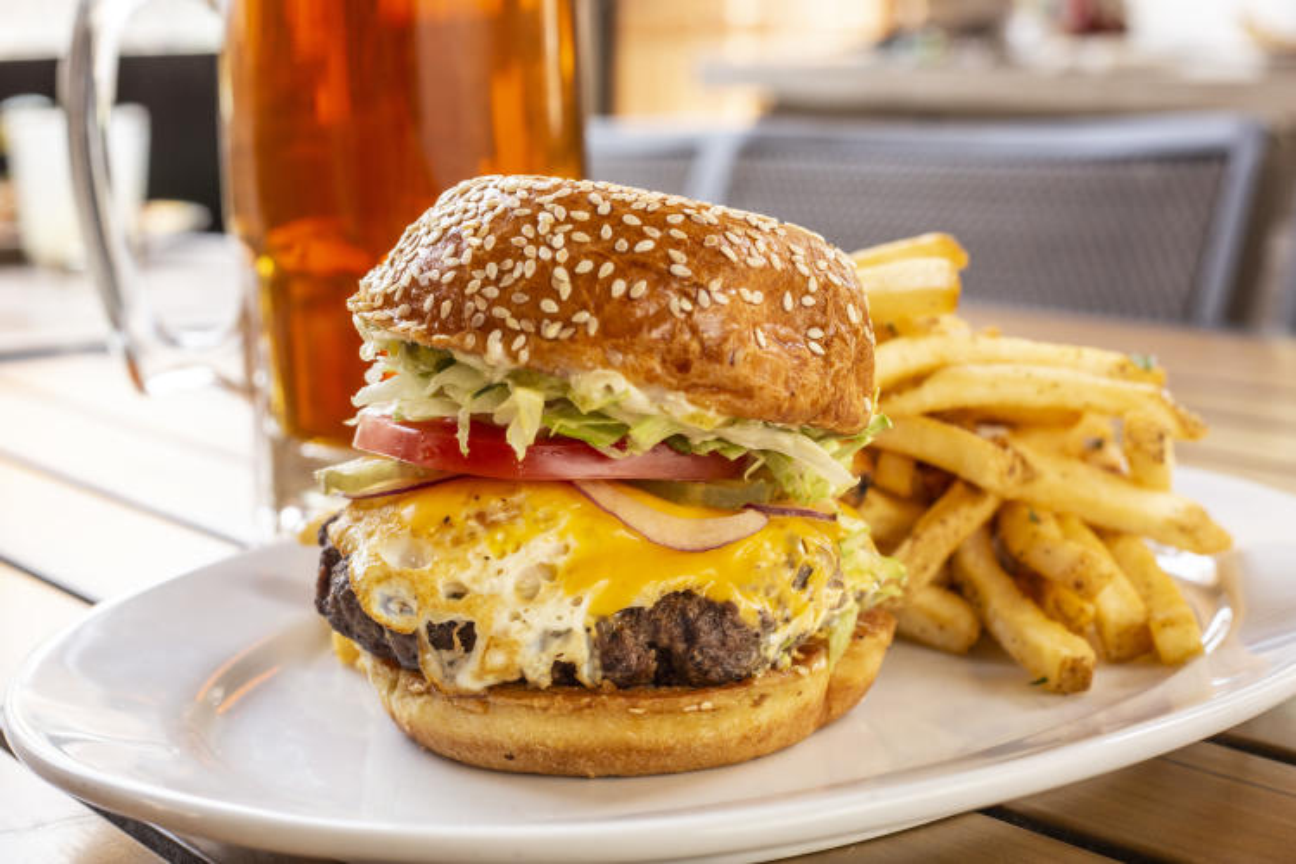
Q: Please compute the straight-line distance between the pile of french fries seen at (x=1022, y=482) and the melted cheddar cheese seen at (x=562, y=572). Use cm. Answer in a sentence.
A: The distance separating the pile of french fries seen at (x=1022, y=482) and the melted cheddar cheese seen at (x=562, y=572) is roughly 13.6 centimeters.
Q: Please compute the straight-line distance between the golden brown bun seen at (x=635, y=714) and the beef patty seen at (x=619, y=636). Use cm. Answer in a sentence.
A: The distance separating the golden brown bun seen at (x=635, y=714) and the beef patty seen at (x=619, y=636) is roughly 1.7 centimeters.
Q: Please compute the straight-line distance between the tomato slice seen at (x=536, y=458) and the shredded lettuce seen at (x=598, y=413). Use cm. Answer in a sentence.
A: The distance separating the tomato slice seen at (x=536, y=458) and the shredded lettuce seen at (x=598, y=413) is roughly 1.7 centimeters.
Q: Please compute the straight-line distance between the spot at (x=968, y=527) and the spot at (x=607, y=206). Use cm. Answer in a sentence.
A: The distance separating the spot at (x=968, y=527) and the spot at (x=607, y=206) is roughly 13.2 centimeters.
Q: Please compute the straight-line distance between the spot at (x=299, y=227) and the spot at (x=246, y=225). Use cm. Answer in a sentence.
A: The distance separating the spot at (x=299, y=227) and the spot at (x=246, y=225) is roughly 2.4 centimeters.
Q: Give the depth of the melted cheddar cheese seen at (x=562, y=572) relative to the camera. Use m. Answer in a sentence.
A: The camera sees the melted cheddar cheese seen at (x=562, y=572) at a depth of 0.443 meters.
